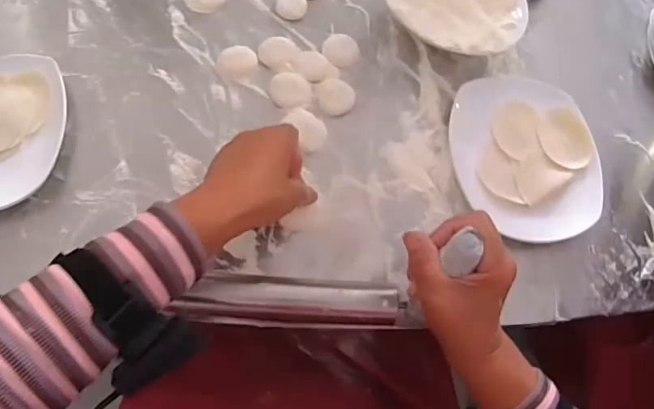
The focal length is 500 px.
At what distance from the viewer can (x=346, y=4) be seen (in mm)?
537

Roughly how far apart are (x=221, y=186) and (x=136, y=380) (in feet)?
0.496

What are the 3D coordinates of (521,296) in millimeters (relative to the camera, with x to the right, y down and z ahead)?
(191, 93, 456)

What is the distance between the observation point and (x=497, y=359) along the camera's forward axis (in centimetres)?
35.1

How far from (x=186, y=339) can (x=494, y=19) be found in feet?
1.486

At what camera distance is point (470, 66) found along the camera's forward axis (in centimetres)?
53.0

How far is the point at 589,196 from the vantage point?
1.587 feet

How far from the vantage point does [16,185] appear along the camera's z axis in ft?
1.350

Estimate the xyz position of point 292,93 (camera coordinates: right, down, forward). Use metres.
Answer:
(-0.033, -0.110, 0.486)

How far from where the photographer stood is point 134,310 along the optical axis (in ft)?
0.943

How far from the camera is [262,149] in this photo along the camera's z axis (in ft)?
1.244

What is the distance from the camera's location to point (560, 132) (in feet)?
1.640

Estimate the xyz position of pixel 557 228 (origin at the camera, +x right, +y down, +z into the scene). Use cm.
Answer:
(23.5, 2.8, 46.9)

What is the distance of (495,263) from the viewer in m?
0.333
